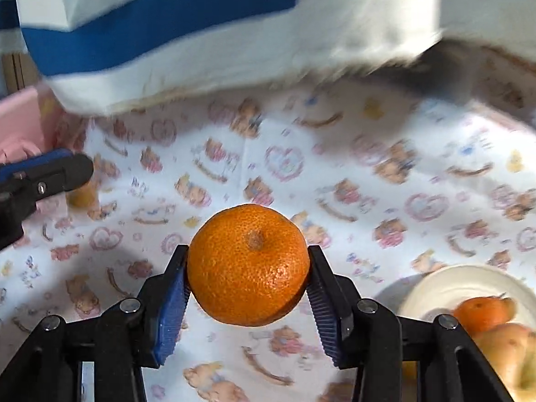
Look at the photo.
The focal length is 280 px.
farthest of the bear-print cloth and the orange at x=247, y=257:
The bear-print cloth.
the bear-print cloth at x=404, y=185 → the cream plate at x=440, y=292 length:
4 inches.
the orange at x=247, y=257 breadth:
2 inches.
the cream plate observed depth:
7 inches.
